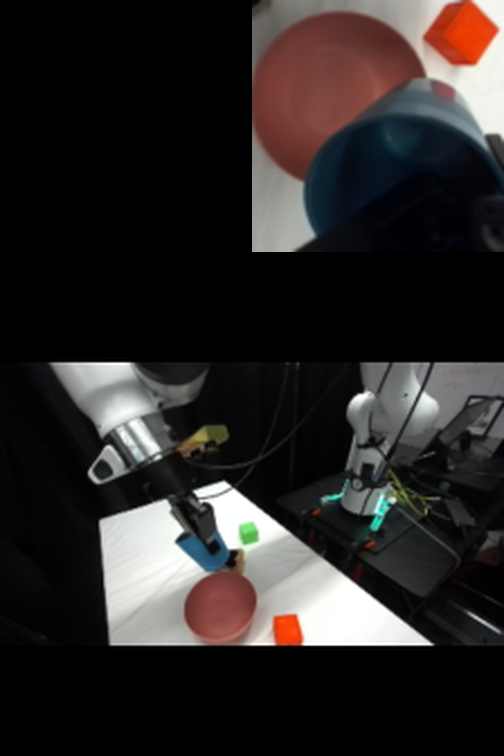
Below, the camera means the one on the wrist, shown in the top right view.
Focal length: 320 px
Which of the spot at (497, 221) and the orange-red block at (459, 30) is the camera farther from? orange-red block at (459, 30)
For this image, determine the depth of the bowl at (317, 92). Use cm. 37.3
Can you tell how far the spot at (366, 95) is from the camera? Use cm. 39.0
